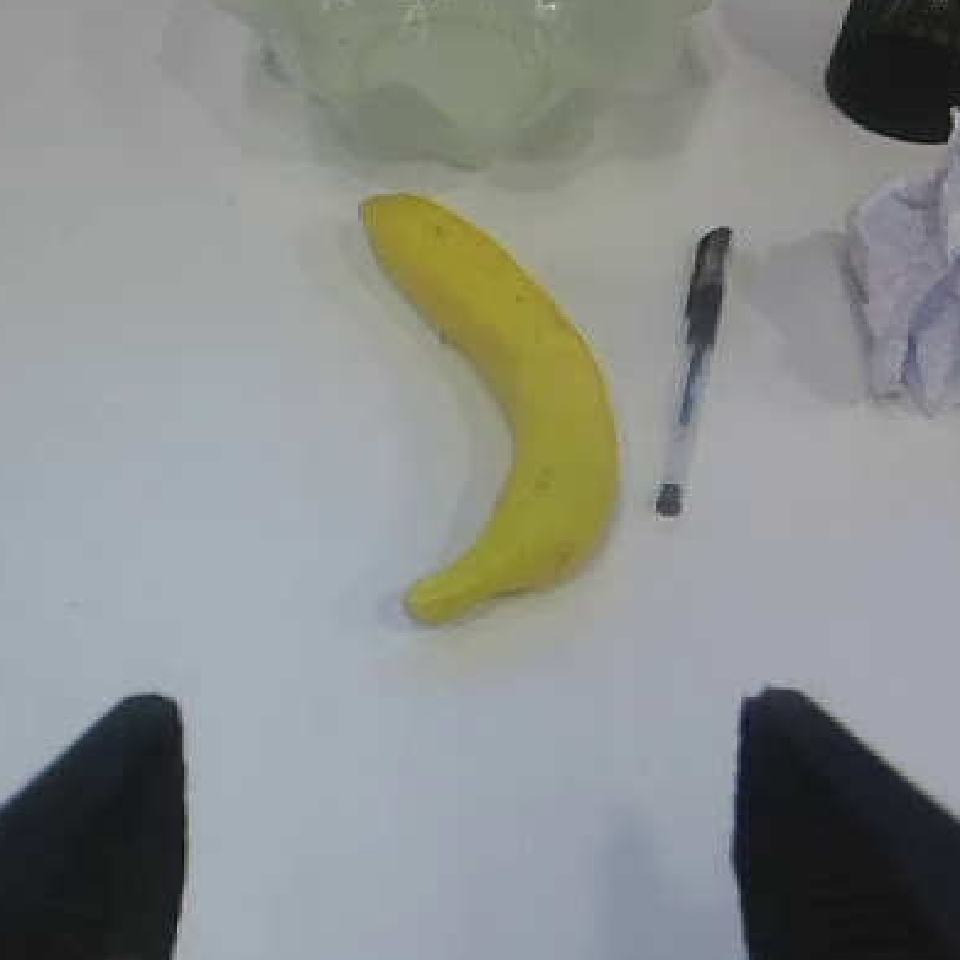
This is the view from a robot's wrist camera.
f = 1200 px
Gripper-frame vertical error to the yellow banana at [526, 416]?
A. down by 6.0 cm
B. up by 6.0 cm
A. down by 6.0 cm
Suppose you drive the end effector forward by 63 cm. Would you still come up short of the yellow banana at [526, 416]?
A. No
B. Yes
A. No
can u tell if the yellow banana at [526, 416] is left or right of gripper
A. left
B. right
B. right
